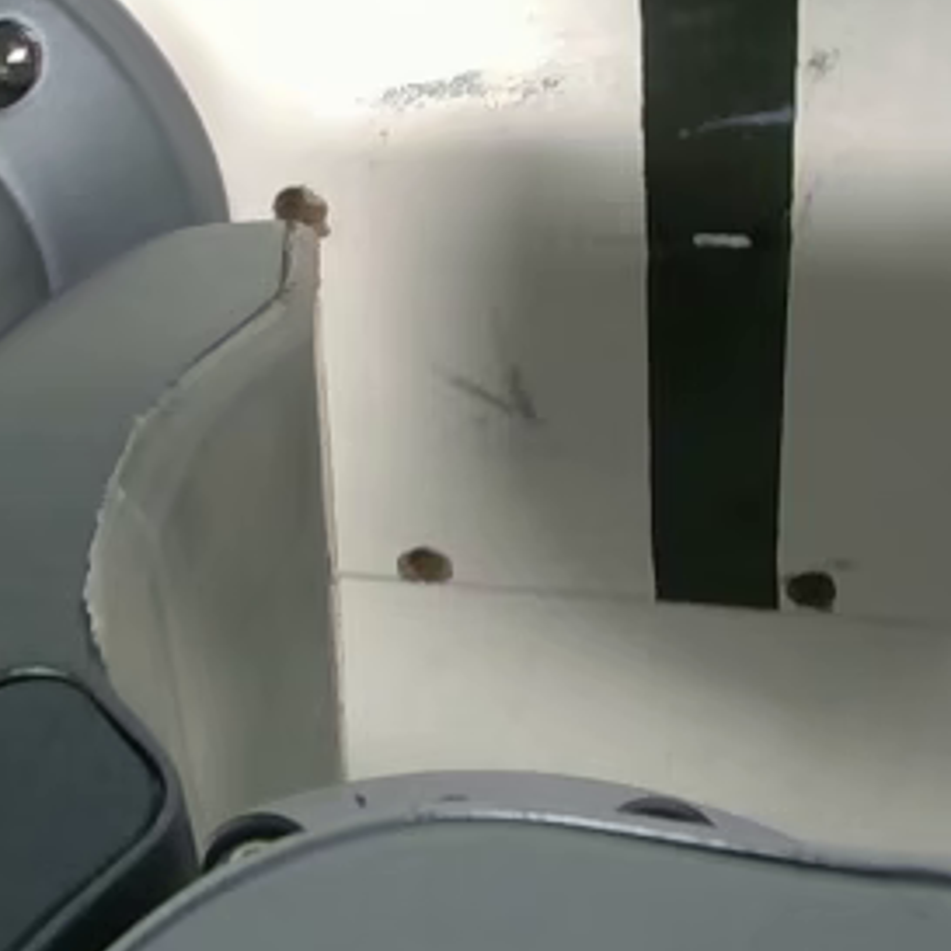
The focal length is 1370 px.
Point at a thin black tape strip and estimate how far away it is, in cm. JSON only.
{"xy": [722, 102], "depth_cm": 18.5}
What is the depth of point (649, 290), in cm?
20.2
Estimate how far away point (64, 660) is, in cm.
7.5
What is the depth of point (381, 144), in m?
0.202
